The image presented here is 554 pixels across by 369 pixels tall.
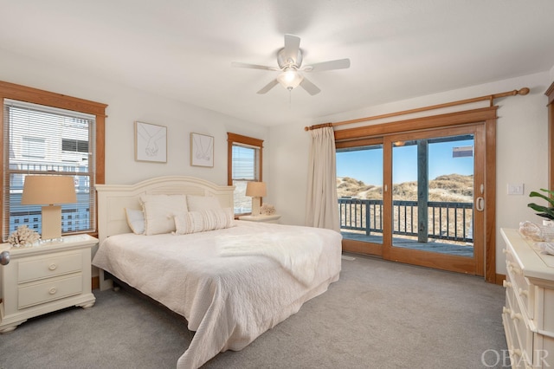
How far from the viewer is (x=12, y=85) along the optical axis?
2.37 m

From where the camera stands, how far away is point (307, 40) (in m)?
2.16

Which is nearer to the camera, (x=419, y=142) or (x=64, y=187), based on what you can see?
(x=64, y=187)

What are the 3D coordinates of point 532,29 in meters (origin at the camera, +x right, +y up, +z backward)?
(2.06, 1.25, -2.01)

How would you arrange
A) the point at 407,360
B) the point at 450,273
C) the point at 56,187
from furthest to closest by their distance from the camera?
the point at 450,273 → the point at 56,187 → the point at 407,360

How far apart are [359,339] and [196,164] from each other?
3.16m

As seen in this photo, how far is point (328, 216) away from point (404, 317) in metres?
2.25

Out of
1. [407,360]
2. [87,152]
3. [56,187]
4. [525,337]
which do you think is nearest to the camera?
[525,337]

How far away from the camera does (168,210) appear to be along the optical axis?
302 centimetres

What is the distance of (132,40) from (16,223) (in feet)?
6.90

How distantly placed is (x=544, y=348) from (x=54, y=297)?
3.31m

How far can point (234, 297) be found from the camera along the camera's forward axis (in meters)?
1.61

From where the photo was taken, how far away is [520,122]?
2.95 m

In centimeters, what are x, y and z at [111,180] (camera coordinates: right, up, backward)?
(-201, 5, -302)

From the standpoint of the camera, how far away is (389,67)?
269 cm

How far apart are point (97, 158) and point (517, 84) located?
5.01 m

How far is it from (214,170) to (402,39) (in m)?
3.15

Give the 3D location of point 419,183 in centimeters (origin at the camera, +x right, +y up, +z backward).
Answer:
(212, 2, -370)

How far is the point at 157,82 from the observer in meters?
3.07

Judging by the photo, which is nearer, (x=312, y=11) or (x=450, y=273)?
(x=312, y=11)

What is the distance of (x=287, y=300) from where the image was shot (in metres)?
2.11

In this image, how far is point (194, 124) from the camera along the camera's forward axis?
3.94m

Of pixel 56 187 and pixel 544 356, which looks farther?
pixel 56 187
